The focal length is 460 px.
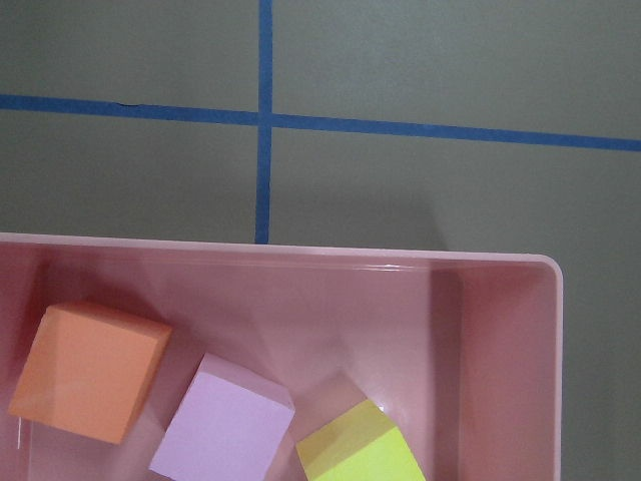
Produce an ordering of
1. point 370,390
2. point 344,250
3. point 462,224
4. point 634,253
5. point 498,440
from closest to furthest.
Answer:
point 344,250 < point 498,440 < point 370,390 < point 462,224 < point 634,253

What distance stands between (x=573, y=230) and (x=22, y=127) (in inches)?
16.41

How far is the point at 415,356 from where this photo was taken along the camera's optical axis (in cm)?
34.5

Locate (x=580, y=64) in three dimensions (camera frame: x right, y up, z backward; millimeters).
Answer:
(216, 148, -384)

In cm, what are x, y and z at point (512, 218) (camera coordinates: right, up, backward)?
(15.2, 1.9, -36.9)

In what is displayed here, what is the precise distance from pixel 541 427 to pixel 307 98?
0.266 metres

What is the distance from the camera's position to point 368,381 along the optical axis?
339 mm

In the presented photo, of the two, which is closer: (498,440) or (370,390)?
(498,440)

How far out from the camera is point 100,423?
257 millimetres

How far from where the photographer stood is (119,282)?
314 mm

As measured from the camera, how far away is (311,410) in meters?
0.332

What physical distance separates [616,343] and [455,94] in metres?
0.241

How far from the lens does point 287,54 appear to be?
34.4 cm

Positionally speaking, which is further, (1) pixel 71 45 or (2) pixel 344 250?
(1) pixel 71 45

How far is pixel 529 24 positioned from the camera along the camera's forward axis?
37.8 centimetres

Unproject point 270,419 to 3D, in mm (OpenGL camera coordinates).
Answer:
(-29, -105, -275)

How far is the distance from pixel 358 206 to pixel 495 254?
118mm

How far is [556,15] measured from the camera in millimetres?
382

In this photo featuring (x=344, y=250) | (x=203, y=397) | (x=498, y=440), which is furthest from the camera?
(x=498, y=440)

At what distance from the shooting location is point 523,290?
289 mm

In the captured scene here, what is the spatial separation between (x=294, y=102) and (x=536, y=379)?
0.245 meters

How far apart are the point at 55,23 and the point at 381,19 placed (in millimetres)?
233

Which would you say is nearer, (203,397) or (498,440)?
(203,397)
